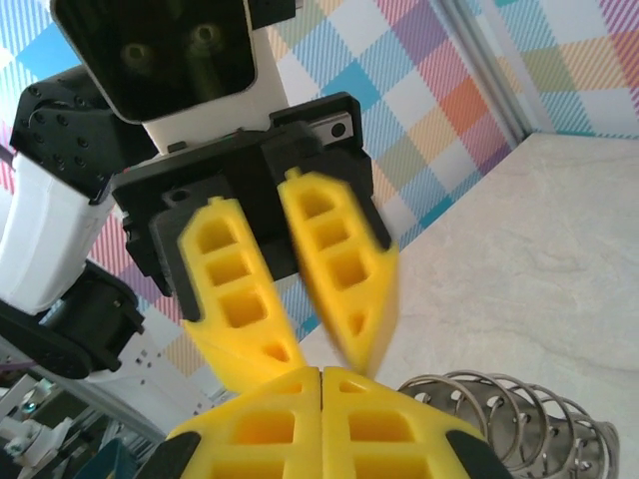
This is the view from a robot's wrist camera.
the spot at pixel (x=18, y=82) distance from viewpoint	61.6 centimetres.
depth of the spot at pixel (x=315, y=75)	71.9 centimetres.
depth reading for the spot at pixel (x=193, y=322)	10.5 centimetres.
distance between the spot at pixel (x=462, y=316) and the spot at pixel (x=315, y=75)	49.1 centimetres.
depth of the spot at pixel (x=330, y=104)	15.9 centimetres.
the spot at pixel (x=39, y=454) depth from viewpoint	114.0 centimetres.
